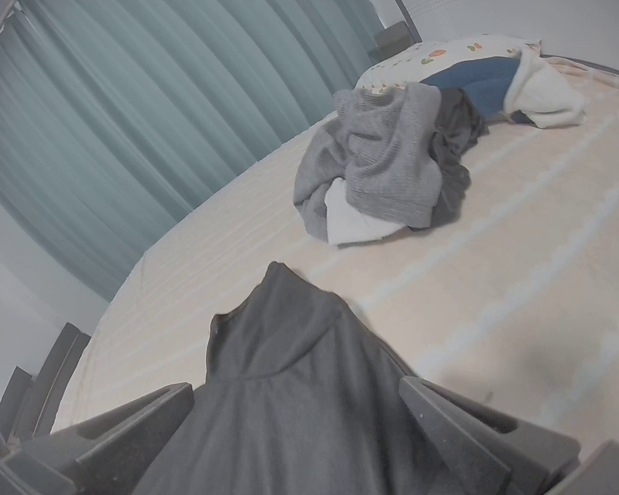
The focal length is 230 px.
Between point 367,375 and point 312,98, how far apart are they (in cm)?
147.1

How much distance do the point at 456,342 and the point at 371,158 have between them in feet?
0.613

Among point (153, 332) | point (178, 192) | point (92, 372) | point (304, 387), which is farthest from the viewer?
point (178, 192)

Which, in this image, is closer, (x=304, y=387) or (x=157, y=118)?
(x=304, y=387)

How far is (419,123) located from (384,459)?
0.932 ft

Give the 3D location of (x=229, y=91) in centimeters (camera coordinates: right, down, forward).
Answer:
(-44.1, -91.1, 112.4)

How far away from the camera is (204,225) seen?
762 mm

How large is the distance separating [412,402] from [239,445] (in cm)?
16.8

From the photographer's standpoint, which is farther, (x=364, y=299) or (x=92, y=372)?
(x=92, y=372)

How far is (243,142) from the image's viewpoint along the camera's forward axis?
4.257ft

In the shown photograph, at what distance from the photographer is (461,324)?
146mm

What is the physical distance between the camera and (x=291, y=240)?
0.355 metres

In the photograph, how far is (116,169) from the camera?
3.945ft

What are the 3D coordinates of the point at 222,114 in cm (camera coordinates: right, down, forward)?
(-49.7, -79.9, 118.4)

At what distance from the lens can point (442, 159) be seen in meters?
0.232

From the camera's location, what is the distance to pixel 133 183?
1.281 metres

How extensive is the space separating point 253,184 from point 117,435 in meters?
0.794

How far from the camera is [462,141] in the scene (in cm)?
28.1

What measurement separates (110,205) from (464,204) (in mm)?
2010

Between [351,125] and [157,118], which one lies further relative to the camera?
[157,118]

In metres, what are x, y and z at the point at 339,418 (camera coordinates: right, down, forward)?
(0.024, 0.119, 0.133)

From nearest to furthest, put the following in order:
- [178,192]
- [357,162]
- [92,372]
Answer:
[357,162]
[92,372]
[178,192]

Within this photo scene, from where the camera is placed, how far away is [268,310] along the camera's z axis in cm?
24.5
